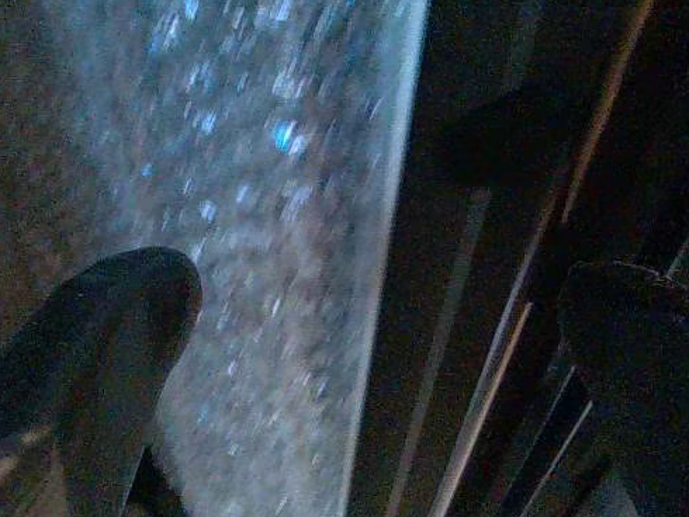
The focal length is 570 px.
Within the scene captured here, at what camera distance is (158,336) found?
0.275ft

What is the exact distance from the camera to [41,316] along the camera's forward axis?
2.65 inches

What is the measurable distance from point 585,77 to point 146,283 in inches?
2.95

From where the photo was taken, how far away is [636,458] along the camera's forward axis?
0.08m

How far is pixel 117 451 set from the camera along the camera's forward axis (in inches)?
2.79

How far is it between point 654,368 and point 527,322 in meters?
0.05

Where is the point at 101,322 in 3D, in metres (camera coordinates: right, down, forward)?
(-0.029, 0.008, 0.066)

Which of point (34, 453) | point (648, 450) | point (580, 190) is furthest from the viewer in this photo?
point (580, 190)

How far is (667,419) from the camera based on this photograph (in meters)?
0.07

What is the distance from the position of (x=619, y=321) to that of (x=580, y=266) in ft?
0.07

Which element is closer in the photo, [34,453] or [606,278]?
[34,453]

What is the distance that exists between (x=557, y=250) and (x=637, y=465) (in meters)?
0.04

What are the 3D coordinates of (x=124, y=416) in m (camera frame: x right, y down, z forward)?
(-0.028, 0.020, 0.072)

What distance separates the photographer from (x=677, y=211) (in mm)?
97

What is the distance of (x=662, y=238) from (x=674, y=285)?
2.2cm

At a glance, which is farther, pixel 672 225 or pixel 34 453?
pixel 672 225

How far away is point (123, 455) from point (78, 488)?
0.48 inches

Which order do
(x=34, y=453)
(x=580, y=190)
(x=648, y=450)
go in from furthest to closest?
(x=580, y=190) > (x=648, y=450) > (x=34, y=453)

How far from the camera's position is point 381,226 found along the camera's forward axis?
11.9 cm

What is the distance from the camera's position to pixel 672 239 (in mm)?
100

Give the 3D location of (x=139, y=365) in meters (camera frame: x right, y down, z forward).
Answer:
(-0.028, 0.015, 0.077)

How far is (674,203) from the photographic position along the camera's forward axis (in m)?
0.10

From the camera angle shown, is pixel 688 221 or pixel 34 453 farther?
pixel 688 221
